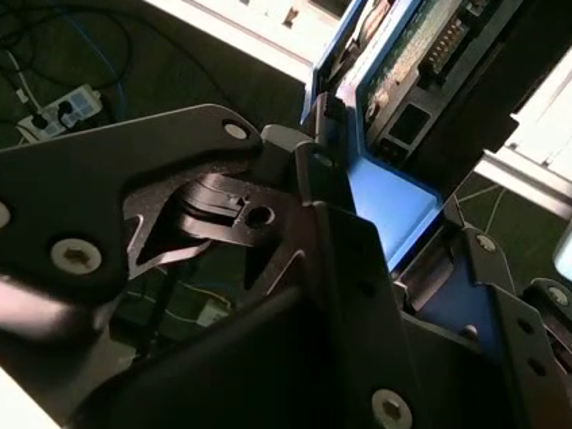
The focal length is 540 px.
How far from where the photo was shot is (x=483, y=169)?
1.656 ft

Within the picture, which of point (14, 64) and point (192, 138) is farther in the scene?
point (14, 64)

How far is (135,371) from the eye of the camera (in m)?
0.066

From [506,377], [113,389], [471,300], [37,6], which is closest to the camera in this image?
[113,389]

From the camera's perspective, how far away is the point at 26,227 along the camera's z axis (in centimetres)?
7.2

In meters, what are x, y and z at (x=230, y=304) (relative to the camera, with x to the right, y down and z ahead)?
(-0.174, 0.282, 1.719)

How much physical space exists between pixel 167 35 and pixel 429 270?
4.224ft

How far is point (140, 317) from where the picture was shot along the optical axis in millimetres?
1773

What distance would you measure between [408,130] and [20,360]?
94 millimetres

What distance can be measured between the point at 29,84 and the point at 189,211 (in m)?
1.459

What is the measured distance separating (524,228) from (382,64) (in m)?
1.544

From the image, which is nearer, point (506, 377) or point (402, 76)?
point (506, 377)

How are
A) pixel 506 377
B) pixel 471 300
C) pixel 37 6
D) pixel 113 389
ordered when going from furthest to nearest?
pixel 37 6, pixel 471 300, pixel 506 377, pixel 113 389

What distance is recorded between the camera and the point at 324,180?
11.1cm

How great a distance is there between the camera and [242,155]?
0.107 metres

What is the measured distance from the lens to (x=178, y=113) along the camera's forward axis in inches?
4.17

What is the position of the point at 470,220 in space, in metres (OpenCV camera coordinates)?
(0.543, 0.018, 1.539)

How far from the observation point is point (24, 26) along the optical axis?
4.284 feet

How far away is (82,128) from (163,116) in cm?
141.9

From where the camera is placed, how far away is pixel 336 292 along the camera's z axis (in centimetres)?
8.0

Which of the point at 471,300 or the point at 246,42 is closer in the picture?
the point at 471,300

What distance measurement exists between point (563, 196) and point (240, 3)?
0.361 meters

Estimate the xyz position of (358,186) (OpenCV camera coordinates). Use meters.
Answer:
(0.018, -0.007, 0.130)
